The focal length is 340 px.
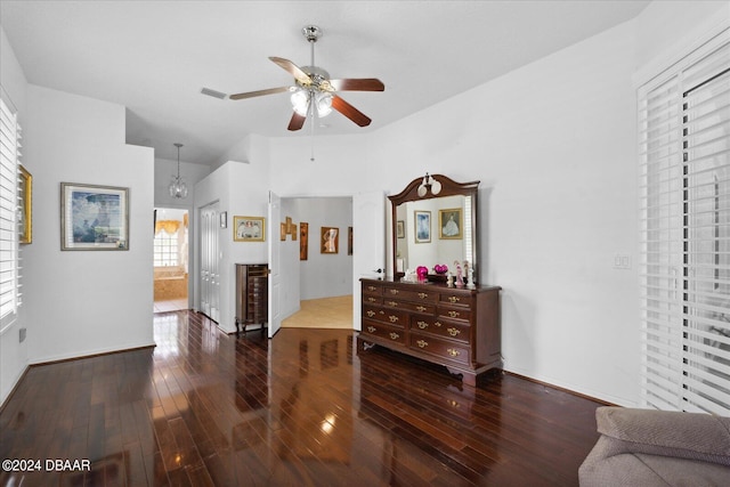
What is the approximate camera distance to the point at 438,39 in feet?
9.76

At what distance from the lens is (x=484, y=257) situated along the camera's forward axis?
3.75 m

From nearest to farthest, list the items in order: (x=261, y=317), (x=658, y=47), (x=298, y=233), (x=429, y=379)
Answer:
(x=658, y=47)
(x=429, y=379)
(x=261, y=317)
(x=298, y=233)

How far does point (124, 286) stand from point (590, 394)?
17.0ft

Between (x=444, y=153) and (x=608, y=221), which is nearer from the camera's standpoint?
(x=608, y=221)

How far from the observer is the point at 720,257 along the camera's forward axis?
197 centimetres

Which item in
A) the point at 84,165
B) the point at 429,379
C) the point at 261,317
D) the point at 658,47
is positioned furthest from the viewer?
the point at 261,317

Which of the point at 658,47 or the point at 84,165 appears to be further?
the point at 84,165

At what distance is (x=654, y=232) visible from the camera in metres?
2.45

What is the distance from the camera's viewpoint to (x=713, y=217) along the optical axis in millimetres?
2012

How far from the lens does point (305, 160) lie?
5.51 m

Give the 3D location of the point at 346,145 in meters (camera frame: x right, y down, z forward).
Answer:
(-0.30, -1.56, 5.44)

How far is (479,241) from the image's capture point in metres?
3.72

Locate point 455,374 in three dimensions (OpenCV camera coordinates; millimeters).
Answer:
(894, 1293, 3377)

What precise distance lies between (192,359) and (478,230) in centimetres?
352

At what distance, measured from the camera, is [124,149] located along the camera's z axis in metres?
4.34

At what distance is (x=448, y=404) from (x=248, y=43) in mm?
3499

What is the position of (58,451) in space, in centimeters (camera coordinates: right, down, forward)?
(-190, 129, 212)

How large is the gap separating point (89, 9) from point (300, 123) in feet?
5.64

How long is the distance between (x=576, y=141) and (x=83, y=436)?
439cm

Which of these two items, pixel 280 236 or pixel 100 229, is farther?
pixel 280 236

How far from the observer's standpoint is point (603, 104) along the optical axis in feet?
9.32

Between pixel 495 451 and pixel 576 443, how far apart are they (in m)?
0.55
